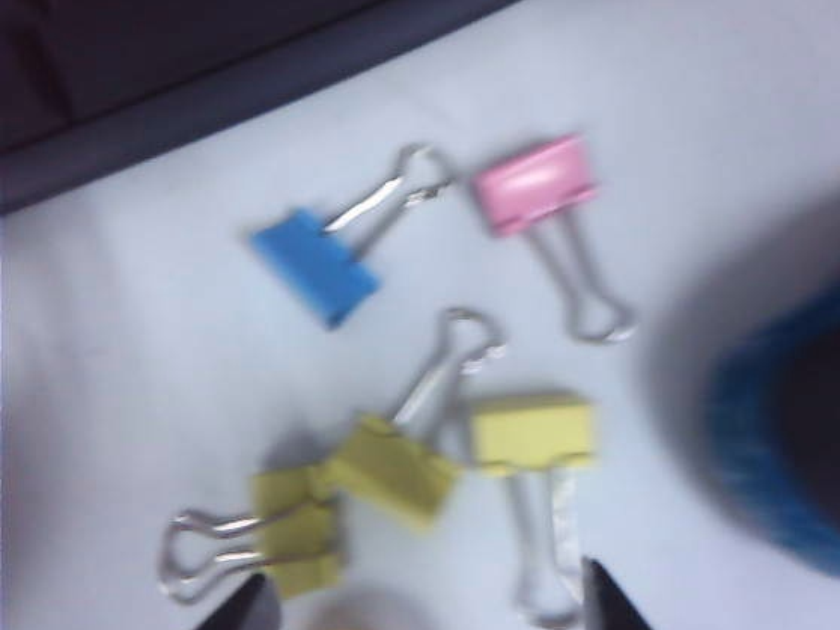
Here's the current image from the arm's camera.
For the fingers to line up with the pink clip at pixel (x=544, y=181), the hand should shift 0.8 inches right.
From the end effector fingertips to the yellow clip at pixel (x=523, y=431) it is 2.3 inches.
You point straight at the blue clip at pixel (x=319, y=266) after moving 1.2 inches left and 0.5 inches up.
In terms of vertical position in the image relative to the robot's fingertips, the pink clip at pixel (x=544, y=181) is further up.
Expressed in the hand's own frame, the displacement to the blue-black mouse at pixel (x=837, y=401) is 2.8 inches right, 0.1 inches up and 1.5 inches forward.
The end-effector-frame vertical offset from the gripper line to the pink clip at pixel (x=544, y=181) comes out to 1.1 inches up.
